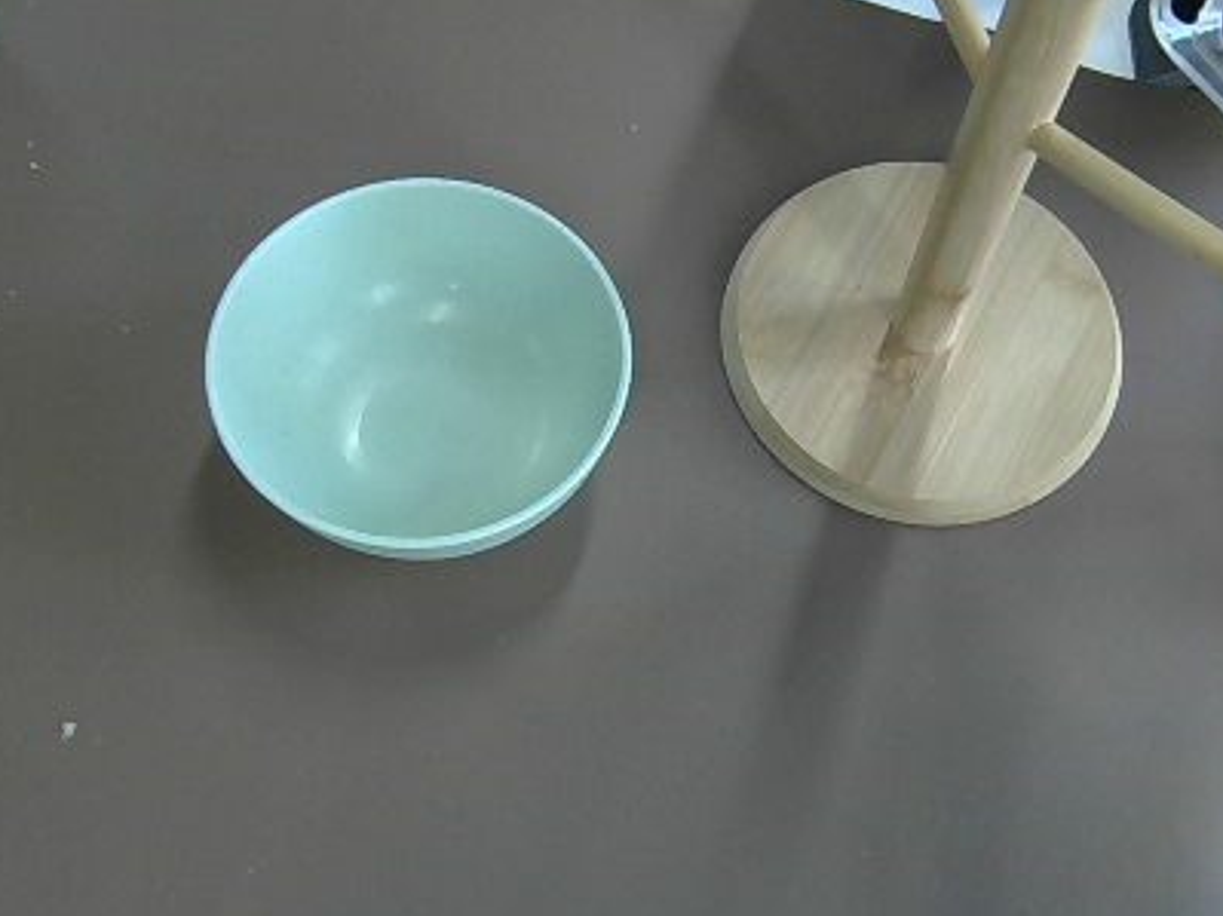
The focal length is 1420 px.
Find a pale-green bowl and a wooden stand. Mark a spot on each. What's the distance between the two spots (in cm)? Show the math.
Pale-green bowl: at (418, 363), depth ≈ 50.1 cm
Wooden stand: at (921, 344), depth ≈ 51.3 cm
Gap in the image plane ≈ 18.0 cm
Depth gap = 51.3 − 50.1 = 1.2 cm
Distance = √(gap in the image plane² + depth gap²) = √(18.0² + 1.2²) = 18.0 cm
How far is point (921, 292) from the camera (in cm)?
48.6
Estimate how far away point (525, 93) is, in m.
0.56
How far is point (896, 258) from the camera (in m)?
0.54
